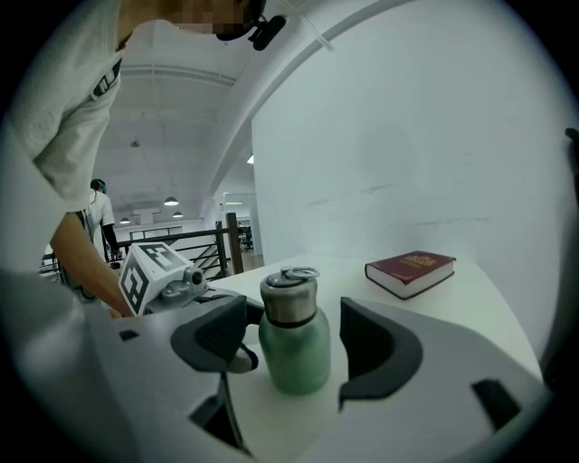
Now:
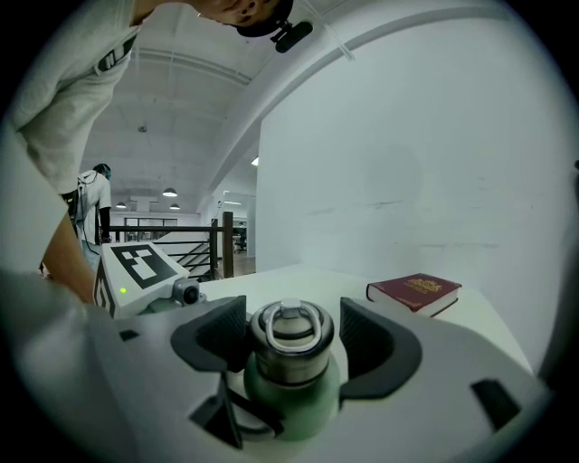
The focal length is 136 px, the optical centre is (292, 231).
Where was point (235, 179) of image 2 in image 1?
[234, 179]
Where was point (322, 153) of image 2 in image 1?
[313, 145]
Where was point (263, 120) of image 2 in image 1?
[253, 118]
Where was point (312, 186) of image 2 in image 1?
[307, 179]
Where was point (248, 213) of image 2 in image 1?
[250, 212]
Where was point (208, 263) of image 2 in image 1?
[218, 265]
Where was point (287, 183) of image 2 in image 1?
[283, 178]
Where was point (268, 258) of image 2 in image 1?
[273, 251]
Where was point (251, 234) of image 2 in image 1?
[256, 232]
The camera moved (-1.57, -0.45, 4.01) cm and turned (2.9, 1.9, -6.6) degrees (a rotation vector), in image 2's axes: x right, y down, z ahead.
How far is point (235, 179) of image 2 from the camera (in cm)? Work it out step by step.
Same point in image 1: (234, 179)
Lens distortion: small
Without the rotation = (234, 179) rotated by (-2.9, -1.9, 6.6) degrees = (236, 180)
Parallax in x = 236 − 235 = 1 px, too small to triangulate
Depth ≈ 440.0 cm
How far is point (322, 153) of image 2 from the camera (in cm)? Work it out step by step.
Same point in image 1: (313, 145)
Lens distortion: too large to triangulate
Depth ≈ 66.0 cm
